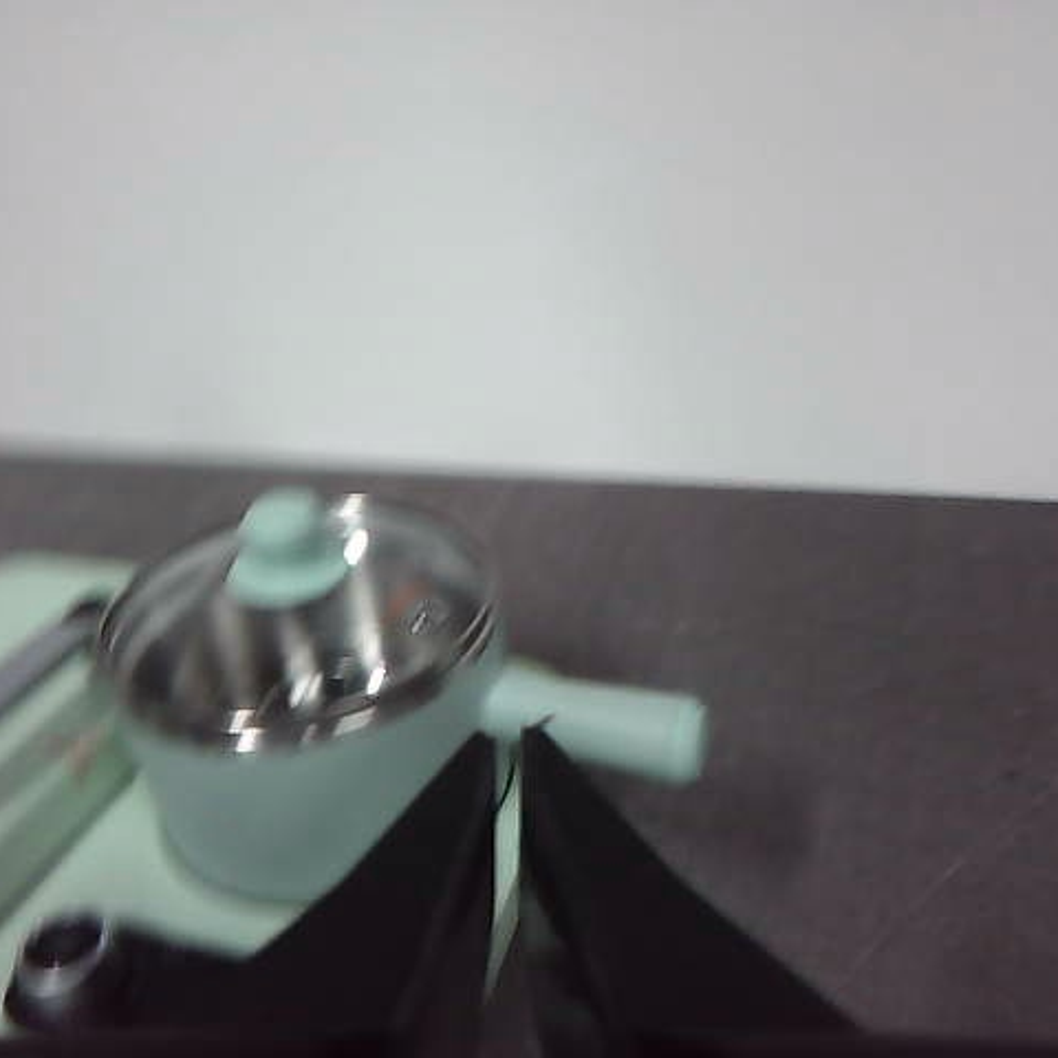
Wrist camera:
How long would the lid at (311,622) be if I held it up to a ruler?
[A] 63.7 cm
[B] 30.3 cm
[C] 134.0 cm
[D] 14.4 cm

[D]

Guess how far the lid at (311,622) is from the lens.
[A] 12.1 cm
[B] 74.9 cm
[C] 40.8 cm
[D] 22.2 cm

[C]

